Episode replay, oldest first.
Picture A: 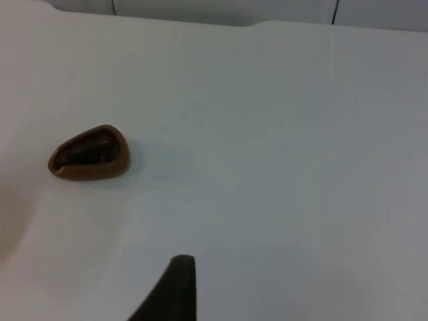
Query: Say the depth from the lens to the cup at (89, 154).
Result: About 0.506 metres.
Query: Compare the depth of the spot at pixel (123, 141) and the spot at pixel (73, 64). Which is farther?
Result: The spot at pixel (73, 64).
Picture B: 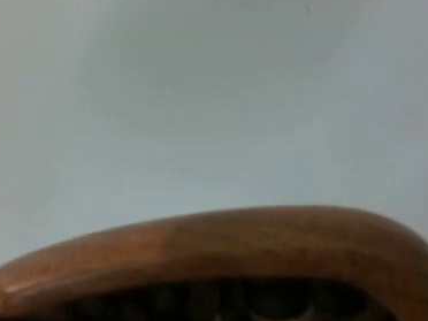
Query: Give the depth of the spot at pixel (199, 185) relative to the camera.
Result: About 0.317 metres.
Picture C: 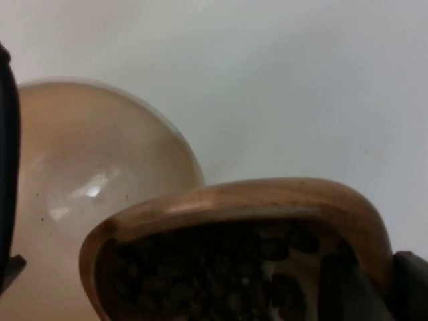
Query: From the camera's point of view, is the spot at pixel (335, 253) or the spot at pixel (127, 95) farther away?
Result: The spot at pixel (127, 95).
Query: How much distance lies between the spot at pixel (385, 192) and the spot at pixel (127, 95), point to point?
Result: About 0.264 metres.
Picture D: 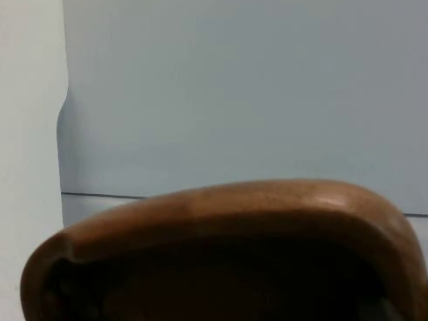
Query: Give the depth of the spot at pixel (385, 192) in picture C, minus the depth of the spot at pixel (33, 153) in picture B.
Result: 0.078 metres.
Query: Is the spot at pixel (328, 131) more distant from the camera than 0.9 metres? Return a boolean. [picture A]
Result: False
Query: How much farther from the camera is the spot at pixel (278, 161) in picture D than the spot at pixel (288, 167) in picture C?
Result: 0.183 metres.
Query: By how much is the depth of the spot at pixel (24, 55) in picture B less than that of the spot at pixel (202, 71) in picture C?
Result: 0.087 metres.
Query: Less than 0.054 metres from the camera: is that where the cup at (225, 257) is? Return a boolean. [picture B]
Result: False
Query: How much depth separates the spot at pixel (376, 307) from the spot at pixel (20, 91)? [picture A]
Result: About 0.211 metres.
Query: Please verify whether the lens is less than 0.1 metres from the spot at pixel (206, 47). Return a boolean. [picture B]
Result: False
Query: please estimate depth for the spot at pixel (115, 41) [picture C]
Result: About 0.399 metres.
